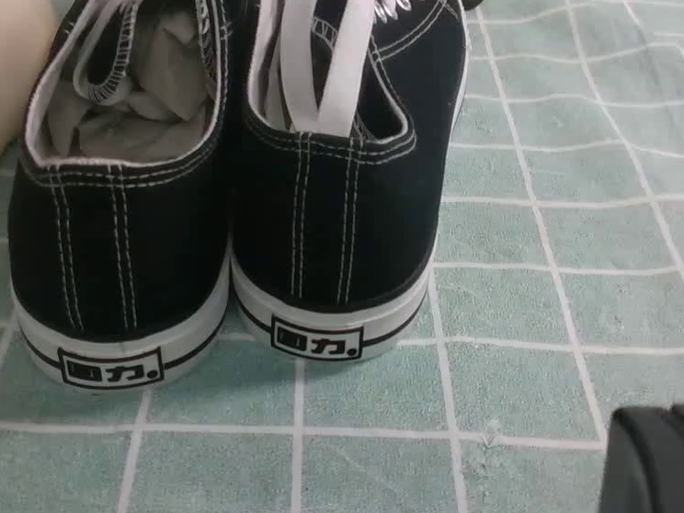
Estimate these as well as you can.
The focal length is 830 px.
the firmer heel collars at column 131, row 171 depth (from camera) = 209 millimeters
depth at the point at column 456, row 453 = 255 millimeters
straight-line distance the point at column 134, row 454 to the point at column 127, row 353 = 30 millimeters
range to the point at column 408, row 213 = 240 millimeters
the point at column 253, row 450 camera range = 249 millimeters
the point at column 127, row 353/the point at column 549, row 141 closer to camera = The point at column 127, row 353
